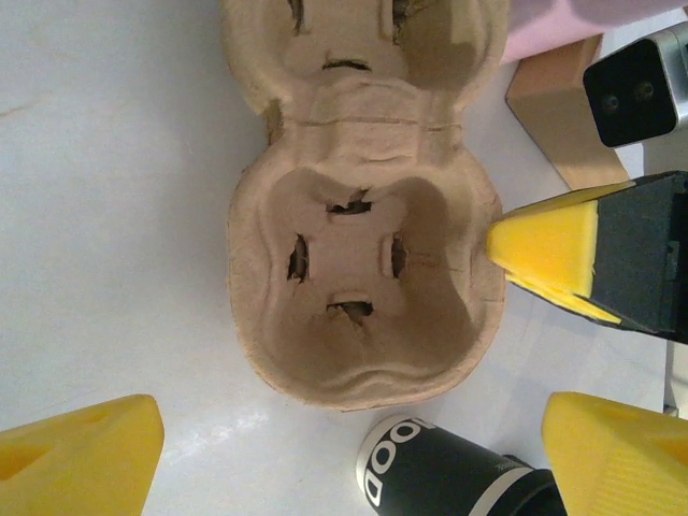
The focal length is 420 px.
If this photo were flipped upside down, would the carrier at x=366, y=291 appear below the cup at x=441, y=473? yes
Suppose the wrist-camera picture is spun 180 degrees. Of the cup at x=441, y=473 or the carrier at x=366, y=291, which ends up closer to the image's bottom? the carrier
